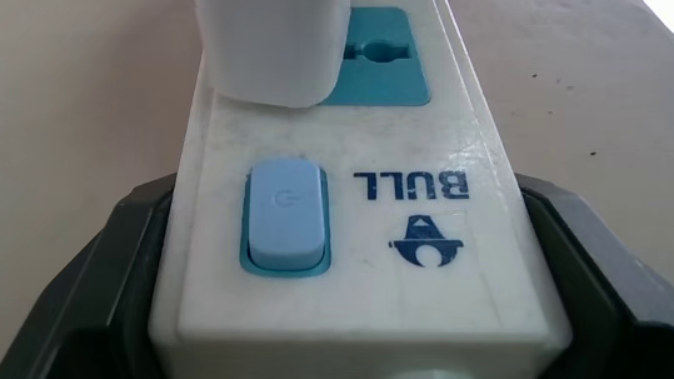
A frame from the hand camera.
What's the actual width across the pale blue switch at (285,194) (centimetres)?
1.1
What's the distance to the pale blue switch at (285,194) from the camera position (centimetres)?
7.6
